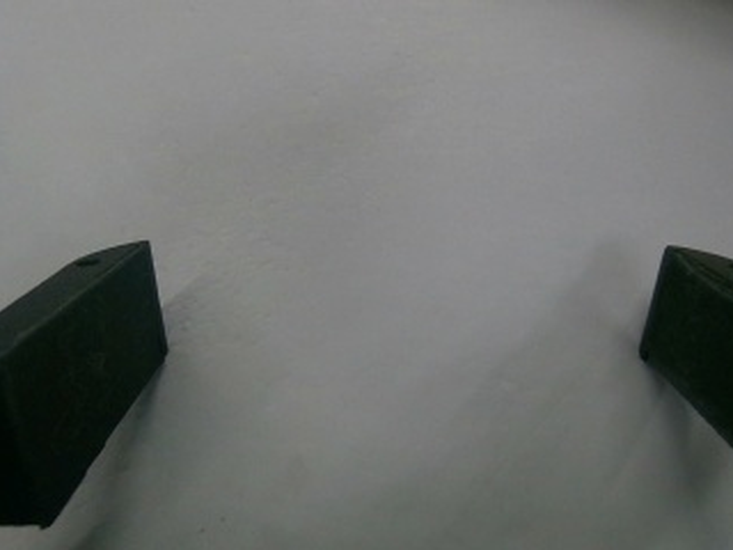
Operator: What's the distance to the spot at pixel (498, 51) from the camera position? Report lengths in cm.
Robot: 13.1
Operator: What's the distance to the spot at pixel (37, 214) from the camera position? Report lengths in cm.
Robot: 10.9
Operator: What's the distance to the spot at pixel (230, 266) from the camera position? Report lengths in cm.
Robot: 10.5
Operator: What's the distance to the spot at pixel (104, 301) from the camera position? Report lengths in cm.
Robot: 7.2
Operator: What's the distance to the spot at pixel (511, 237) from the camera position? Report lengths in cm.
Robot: 10.8
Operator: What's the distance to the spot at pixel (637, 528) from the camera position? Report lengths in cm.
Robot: 8.6
